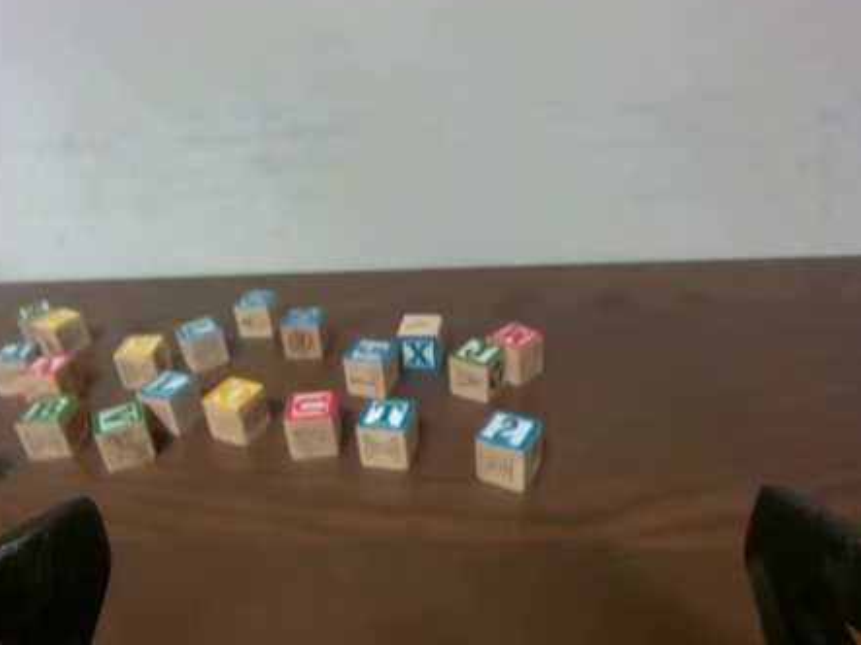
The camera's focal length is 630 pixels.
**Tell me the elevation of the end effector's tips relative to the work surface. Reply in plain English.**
The fingertips are 18.3 cm off the work surface.

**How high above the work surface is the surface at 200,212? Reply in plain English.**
Measured up from the work surface, the surface at 200,212 is at 6.9 cm.

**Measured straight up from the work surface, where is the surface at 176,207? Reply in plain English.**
Measured up from the work surface, the surface at 176,207 is at 7.5 cm.

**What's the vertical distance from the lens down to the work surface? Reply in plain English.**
The lens's height over the work surface is 25.8 cm.

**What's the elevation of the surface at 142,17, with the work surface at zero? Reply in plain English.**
Relative to the work surface, the height of the surface at 142,17 is 24.8 cm.

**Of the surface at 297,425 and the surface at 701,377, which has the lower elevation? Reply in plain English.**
The one that's lower is the surface at 701,377.

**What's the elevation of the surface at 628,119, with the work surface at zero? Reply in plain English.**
Relative to the work surface, the height of the surface at 628,119 is 13.5 cm.

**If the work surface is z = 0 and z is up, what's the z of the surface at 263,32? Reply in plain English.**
The surface at 263,32 is 22.9 cm above the work surface.

